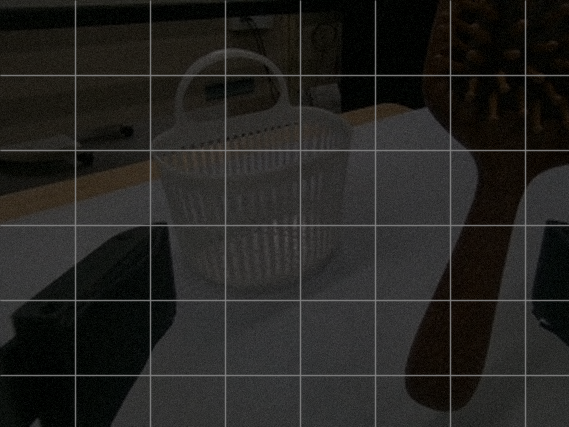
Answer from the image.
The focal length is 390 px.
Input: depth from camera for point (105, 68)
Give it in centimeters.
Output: 124.6 cm
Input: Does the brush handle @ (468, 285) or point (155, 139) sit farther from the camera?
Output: point (155, 139)
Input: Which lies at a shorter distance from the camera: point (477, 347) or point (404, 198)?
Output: point (477, 347)
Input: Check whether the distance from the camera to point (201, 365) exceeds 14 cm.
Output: yes
